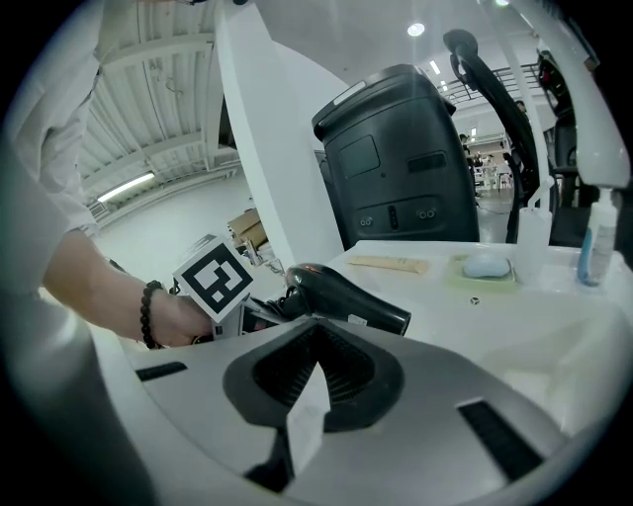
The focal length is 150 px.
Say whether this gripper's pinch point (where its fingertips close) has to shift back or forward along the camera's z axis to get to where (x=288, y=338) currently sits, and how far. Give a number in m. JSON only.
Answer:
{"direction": "back", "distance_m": 0.029}

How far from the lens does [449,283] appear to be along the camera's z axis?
0.22 m

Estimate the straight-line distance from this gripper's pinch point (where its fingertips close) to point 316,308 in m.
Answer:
0.12

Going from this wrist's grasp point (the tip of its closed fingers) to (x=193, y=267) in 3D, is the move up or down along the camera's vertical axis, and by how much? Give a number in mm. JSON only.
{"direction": "up", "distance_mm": 36}

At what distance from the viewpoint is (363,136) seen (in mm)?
458

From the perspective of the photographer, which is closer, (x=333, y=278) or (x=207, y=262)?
(x=207, y=262)

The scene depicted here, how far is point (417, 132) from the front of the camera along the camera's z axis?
1.133 feet

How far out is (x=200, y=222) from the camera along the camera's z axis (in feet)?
10.70

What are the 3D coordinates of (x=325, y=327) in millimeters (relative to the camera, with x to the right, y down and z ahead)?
(5, 52, 93)

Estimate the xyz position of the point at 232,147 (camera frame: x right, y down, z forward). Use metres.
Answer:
(-1.762, -2.078, 2.474)

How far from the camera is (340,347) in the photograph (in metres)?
0.08

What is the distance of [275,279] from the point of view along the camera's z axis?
0.67 m

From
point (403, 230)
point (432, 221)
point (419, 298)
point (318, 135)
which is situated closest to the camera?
point (419, 298)

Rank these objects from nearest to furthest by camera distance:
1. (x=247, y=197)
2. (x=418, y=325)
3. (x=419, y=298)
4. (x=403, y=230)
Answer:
1. (x=418, y=325)
2. (x=419, y=298)
3. (x=403, y=230)
4. (x=247, y=197)

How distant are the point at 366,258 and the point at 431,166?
35.9 centimetres

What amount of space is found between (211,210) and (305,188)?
13.347 ft

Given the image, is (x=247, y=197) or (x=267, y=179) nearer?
(x=267, y=179)

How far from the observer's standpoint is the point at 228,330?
13.3 cm

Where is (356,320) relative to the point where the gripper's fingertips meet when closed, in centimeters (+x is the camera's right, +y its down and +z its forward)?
(5.5, 3.9, 7.0)

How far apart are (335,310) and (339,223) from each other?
567 millimetres

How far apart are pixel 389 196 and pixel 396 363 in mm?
545

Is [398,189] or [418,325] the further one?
[398,189]

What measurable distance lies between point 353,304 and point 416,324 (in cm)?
13.3

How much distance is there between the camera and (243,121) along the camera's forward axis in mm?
415

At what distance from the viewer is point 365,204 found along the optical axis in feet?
1.88

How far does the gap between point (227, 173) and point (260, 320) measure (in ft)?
14.66

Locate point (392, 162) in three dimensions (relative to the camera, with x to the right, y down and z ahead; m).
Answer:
(0.247, -0.292, 0.435)
